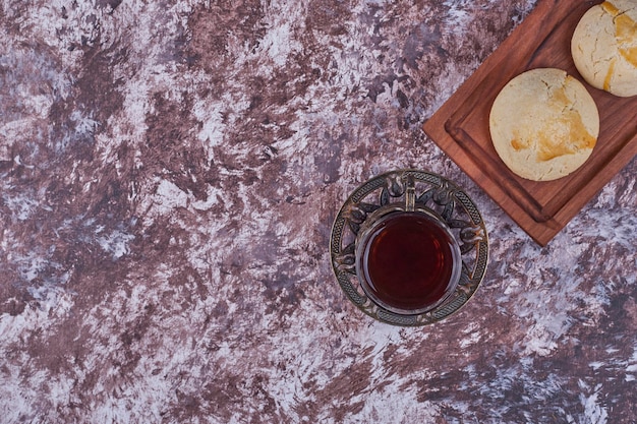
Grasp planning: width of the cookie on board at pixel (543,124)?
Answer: I'd estimate 7.4 centimeters.
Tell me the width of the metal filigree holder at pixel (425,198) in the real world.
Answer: It measures about 10.9 centimeters.
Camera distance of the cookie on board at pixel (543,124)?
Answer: It's about 56.1 centimeters away.
